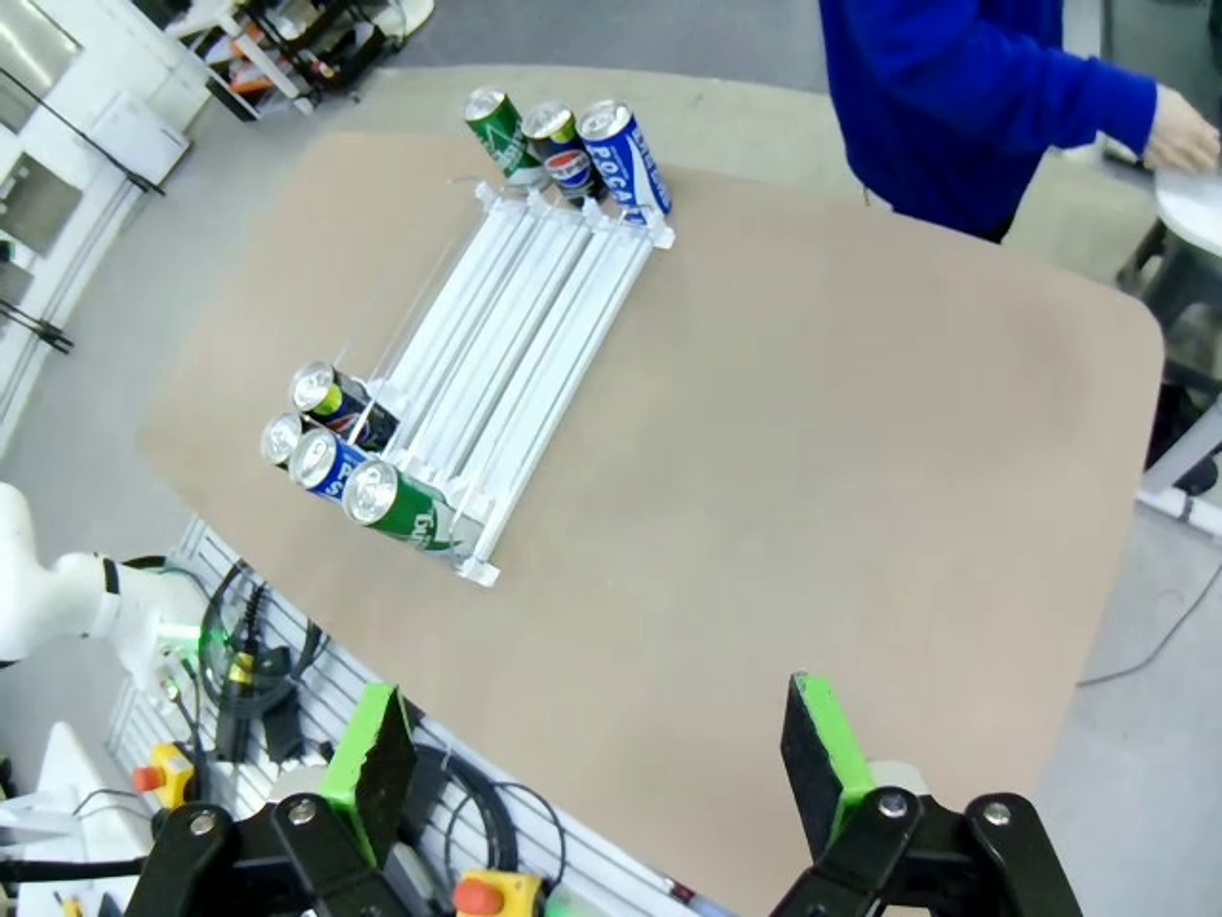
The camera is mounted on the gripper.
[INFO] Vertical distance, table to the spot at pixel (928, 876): 42.4cm.
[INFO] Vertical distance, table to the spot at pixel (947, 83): 9.7cm.
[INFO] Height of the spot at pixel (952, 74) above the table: 10.7cm.
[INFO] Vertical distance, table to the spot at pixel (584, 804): 0.0cm.
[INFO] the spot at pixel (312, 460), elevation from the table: 14.6cm.
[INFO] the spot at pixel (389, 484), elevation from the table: 14.3cm.
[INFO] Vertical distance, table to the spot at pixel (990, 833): 42.8cm.
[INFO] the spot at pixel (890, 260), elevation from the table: 0.0cm.
